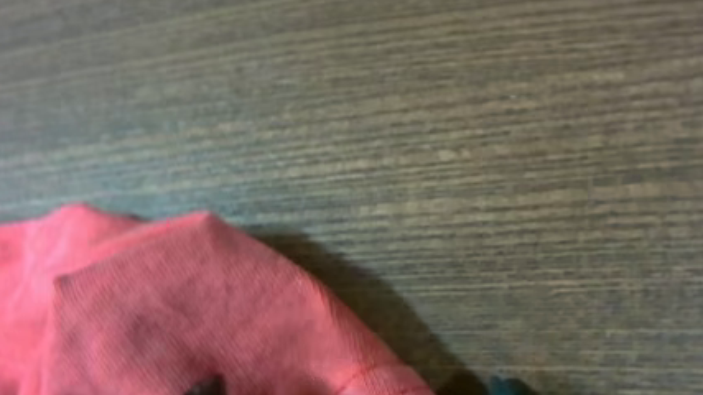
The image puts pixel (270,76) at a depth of 6 inches.
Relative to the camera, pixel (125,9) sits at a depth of 7 inches.
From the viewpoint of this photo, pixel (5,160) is 7 inches away.
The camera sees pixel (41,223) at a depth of 6 inches.
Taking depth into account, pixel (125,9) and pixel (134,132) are 2 inches apart.
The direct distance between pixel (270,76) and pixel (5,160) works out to 4 inches.
